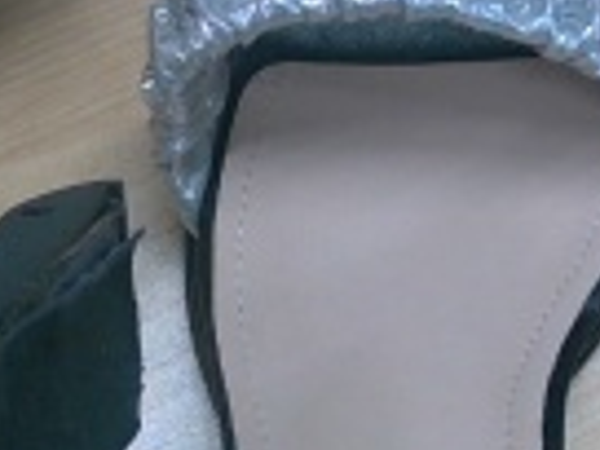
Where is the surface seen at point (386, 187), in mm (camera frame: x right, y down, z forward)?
(16, -7, 172)

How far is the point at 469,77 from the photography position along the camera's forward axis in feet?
0.601

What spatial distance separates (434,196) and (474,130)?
0.056ft

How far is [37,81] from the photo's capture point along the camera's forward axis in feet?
0.637

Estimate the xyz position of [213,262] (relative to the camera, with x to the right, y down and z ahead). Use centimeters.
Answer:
(-1.4, 0.6, 16.0)

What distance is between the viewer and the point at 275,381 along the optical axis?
5.70 inches

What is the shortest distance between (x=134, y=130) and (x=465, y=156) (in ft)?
0.211

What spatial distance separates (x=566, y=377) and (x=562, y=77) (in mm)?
62

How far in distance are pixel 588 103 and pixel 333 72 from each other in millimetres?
49

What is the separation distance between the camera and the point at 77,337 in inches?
3.42

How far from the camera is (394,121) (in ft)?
0.586

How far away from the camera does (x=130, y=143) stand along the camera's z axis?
18.9 centimetres

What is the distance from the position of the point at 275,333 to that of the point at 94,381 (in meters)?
0.062

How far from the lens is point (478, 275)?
0.162m

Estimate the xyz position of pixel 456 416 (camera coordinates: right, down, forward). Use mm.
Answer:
(24, 29, 142)

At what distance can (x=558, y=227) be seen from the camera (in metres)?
0.169

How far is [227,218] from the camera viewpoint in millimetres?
164
